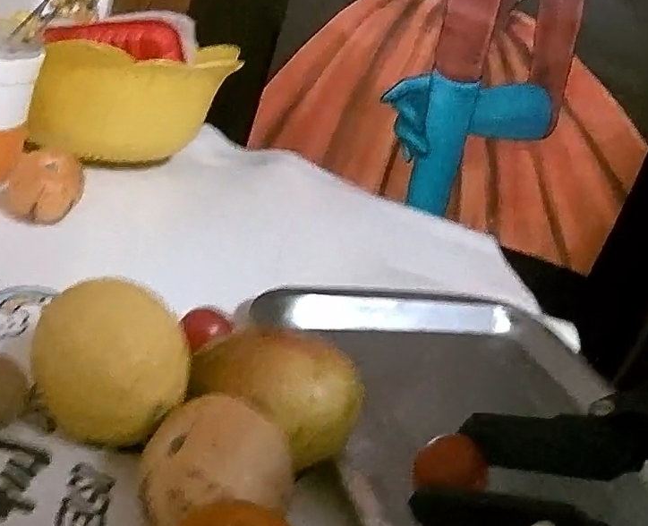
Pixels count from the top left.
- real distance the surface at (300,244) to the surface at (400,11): 51.7 cm
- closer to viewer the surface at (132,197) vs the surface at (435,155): the surface at (132,197)
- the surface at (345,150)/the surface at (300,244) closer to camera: the surface at (300,244)
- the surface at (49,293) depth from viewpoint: 30.5 cm
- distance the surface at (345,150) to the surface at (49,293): 66.3 cm
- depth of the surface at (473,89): 90.4 cm
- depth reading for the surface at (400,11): 84.9 cm
